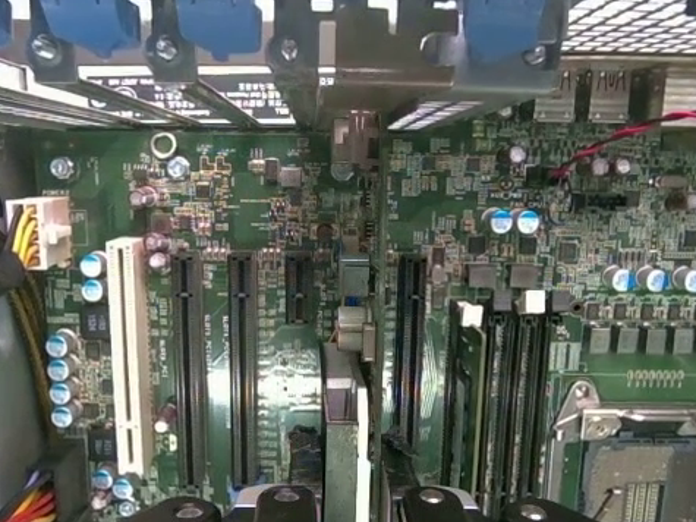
From the camera's viewpoint, the farther of the spot at (185, 84) and the spot at (147, 266) is the spot at (147, 266).
From the viewpoint of this photo, the spot at (482, 32) is 88 millimeters away.
The camera is separated from the green motherboard seen at (221, 206) by 207 millimeters.
The range offset of the spot at (91, 505) beyond the spot at (292, 66) is 116 millimeters.
The segment joining the spot at (185, 84) and the green motherboard seen at (221, 206) has a length of 109 millimeters.
Of the spot at (435, 502) and the spot at (592, 443), the camera is farther from the spot at (592, 443).
